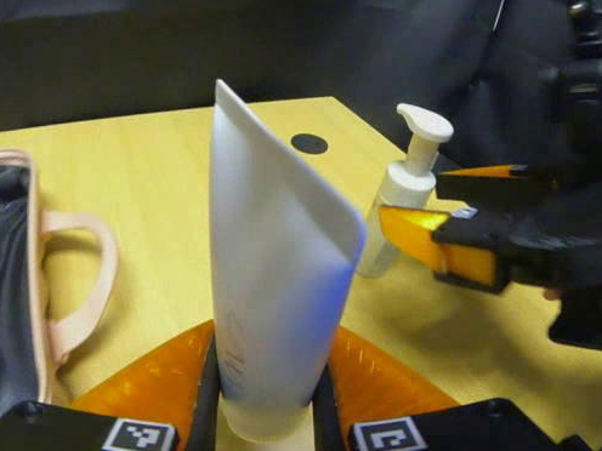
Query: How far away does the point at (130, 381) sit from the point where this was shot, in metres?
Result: Approx. 0.100 metres
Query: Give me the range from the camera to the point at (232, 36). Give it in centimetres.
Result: Approx. 48.2 centimetres
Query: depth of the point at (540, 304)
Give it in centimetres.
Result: Approx. 40.8 centimetres
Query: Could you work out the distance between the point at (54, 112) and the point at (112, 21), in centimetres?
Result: Approx. 16.9 centimetres
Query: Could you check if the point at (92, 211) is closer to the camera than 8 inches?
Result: No
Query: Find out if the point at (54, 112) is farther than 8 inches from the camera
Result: Yes
